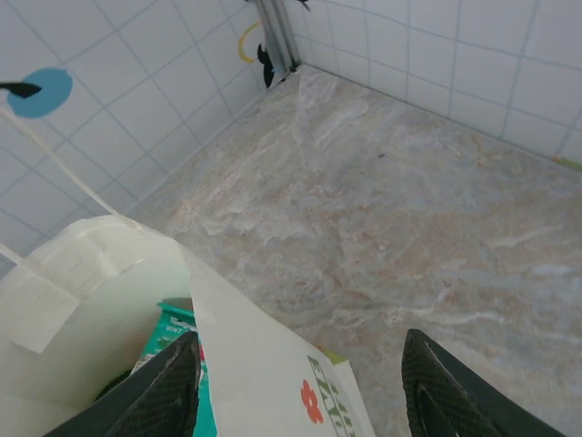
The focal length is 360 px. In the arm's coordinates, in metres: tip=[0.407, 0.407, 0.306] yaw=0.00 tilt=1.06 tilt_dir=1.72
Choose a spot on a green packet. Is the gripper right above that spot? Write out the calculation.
Green packet: at (176, 320)
Spot straight below the gripper: (384, 425)
Gap right in the image ~ -0.137 m
Gap up in the image ~ 0.064 m
Image right, in the arm's axes = (cos(yaw), sin(yaw)) = (cos(0.00), sin(0.00)) = (1.000, 0.000)
Image up, in the arm's axes = (-sin(yaw), cos(yaw)) = (0.000, 1.000)
Move = gap right * image right + gap up * image up = -0.137 * (1.000, 0.000) + 0.064 * (0.000, 1.000) = (-0.137, 0.064) m
New position = tip + move = (0.407, 0.407) + (-0.137, 0.064) = (0.270, 0.471) m
Distance to move = sqrt((-0.137)**2 + 0.064**2) = 0.151 m
Lined up (within 0.02 m)? 0.151 >= 0.02, so no
